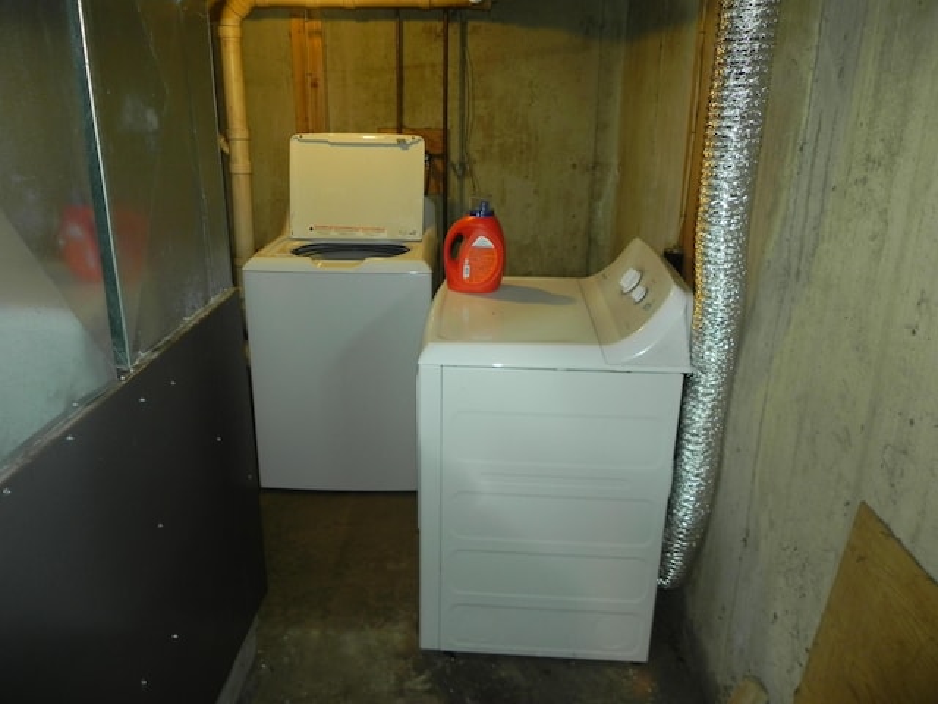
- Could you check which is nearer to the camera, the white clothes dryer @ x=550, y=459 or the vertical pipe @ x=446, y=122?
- the white clothes dryer
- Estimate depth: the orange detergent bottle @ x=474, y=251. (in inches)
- 128.5 in from the camera.
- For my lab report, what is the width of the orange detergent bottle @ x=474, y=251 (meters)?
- Looks like 0.198 m.
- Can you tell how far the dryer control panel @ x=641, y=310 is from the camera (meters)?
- Estimated at 2.898 m.
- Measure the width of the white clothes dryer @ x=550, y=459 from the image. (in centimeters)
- 74.9 cm, roughly.
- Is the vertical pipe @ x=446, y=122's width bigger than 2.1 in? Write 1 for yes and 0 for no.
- 0
